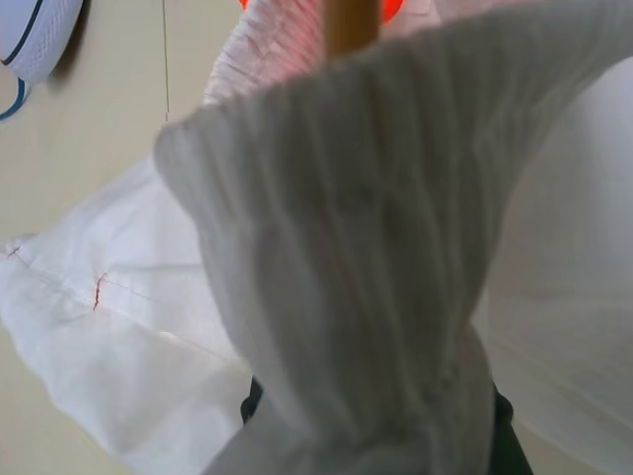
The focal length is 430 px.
Is the point at (x=620, y=76) more remote from the camera than the point at (x=171, y=114)? Return a boolean.
False
Out of the point at (x=333, y=357) and the point at (x=38, y=116), which is closer in?
The point at (x=333, y=357)
dist the point at (x=38, y=116) to the point at (x=370, y=213) in cm?
Roughly 45.6 centimeters
is the point at (x=303, y=198) closer than 3 centimeters to the camera
Return a boolean.
False
What is the distance between the camera and the point at (x=370, y=213) in cm?
Roughly 6.7 centimeters
Next, the distance between the point at (x=218, y=166) and the point at (x=303, y=198). Give it in cm.
Roughly 1.6 centimeters
Report the point-to-point distance between the point at (x=333, y=357) and the point at (x=171, y=114). Give it in cm.
Roughly 24.4 centimeters
camera to the point at (x=218, y=166) distance pls
Give it in cm.
Roughly 7.0 centimeters
